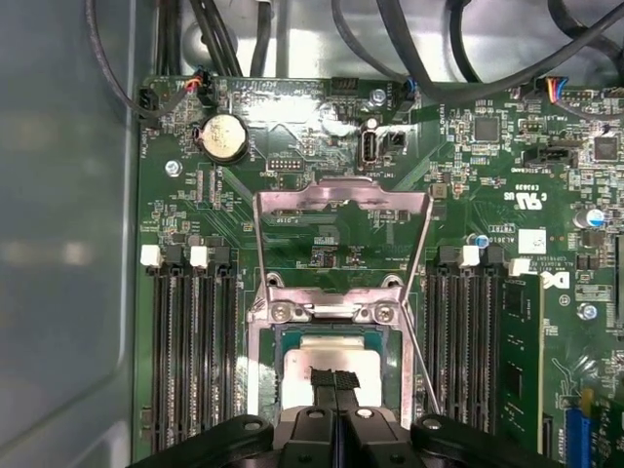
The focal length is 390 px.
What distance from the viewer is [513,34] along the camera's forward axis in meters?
0.198

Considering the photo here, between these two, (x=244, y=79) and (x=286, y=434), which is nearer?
(x=286, y=434)

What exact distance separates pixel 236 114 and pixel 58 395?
132 mm

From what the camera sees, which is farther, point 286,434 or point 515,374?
point 515,374

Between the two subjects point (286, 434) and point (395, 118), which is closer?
point (286, 434)

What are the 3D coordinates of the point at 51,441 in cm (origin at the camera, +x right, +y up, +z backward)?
(-8.4, -6.5, -12.4)

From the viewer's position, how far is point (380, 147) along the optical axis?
0.181m

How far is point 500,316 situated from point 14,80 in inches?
7.75

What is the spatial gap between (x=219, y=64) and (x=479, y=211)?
0.475ft

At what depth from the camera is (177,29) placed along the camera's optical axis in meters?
0.197

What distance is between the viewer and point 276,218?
180 mm

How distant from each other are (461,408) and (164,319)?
0.143 m

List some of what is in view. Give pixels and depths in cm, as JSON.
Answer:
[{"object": "cpu", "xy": [305, 358], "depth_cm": 17.1}]

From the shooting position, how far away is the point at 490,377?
7.01 inches

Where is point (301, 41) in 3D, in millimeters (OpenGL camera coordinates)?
(-4, 101, -196)

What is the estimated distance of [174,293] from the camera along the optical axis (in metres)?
0.175

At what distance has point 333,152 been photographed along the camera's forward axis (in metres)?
0.181

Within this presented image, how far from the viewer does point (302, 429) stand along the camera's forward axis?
0.099 m
